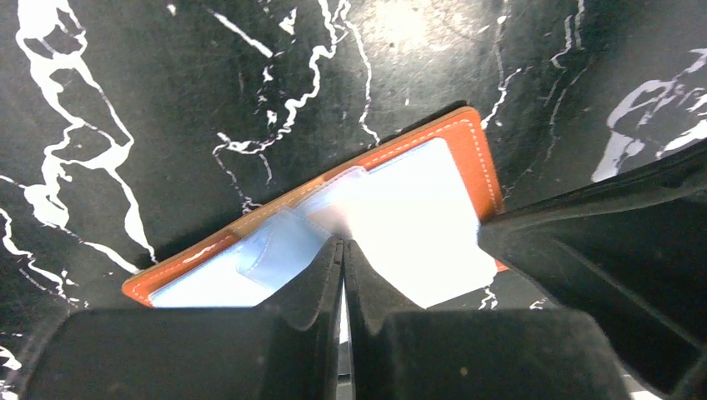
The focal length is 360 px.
Length of the straight line joining the spot at (x=544, y=125) and the spot at (x=419, y=198), in meters?

Estimated: 0.053 metres.

What is the direct line distance between the spot at (x=512, y=230) and the spot at (x=657, y=366), in meters?

About 0.059 metres, straight-line.

camera to the spot at (x=657, y=366) distance pls
Give it in meters.

Its depth is about 0.105 metres.

Given the spot at (x=160, y=132) and the spot at (x=512, y=230), return the one closer to the camera.

The spot at (x=160, y=132) is closer.

Say how far the spot at (x=160, y=132) is from the spot at (x=420, y=57). Give it in meters.

I get 0.085 metres.

What is the distance between the camera and the spot at (x=486, y=269), in meters?

0.186 metres, roughly.

Compute the depth of the spot at (x=544, y=125) in camera coordinates. Give it in meters.

Close to 0.132 metres.

In this picture, how far from the camera is the spot at (x=419, y=198), in meters?

0.143 metres.

